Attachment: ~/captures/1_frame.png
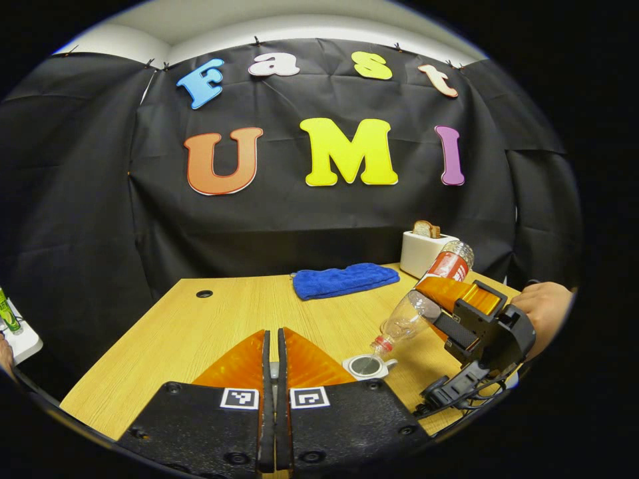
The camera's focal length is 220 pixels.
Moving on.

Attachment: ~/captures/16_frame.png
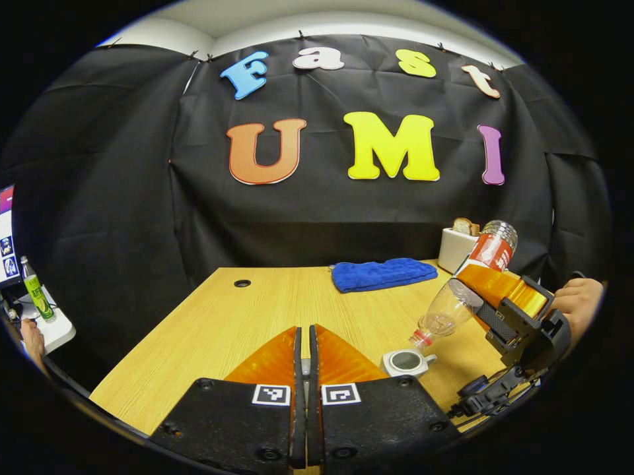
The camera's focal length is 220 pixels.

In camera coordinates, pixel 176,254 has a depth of 69.0 centimeters.
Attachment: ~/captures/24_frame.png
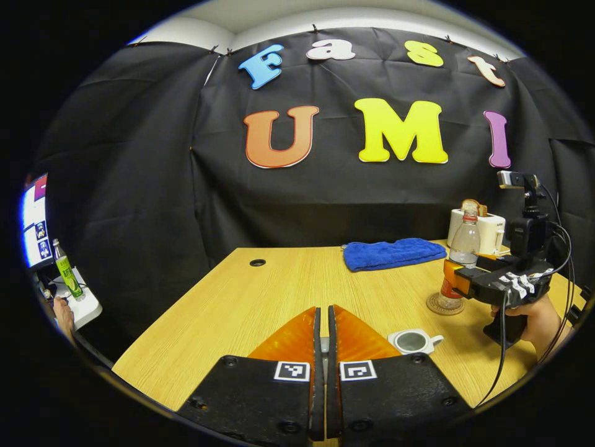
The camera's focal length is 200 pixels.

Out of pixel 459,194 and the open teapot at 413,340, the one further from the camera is pixel 459,194.
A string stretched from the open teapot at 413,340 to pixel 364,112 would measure 74.7 centimeters.
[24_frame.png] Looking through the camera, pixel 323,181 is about 66.2 centimeters away.
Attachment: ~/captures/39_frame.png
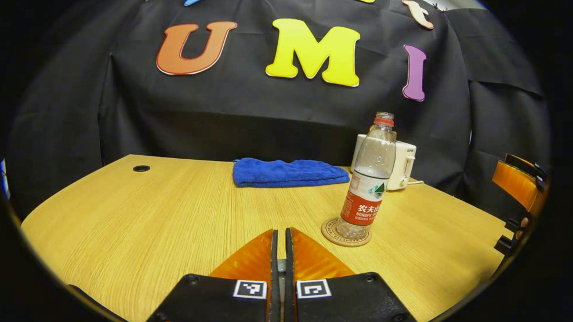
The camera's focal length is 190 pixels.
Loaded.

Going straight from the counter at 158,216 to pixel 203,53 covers 59.8 centimeters.
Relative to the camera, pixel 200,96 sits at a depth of 52.5 centimeters.
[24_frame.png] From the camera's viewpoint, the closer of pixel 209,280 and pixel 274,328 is pixel 274,328.
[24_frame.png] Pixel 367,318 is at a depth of 30.8 centimeters.
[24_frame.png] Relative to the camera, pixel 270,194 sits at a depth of 70.4 centimeters.
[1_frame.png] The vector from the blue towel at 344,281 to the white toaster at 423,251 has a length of 27.6 centimeters.
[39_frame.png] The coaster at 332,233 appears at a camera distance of 26.8 centimeters.
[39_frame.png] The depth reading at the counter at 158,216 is 23.9 centimeters.
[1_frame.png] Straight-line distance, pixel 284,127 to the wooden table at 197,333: 76.2 centimeters.
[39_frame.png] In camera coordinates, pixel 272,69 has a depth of 54.2 centimeters.
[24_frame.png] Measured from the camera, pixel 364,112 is 57.6 centimeters away.
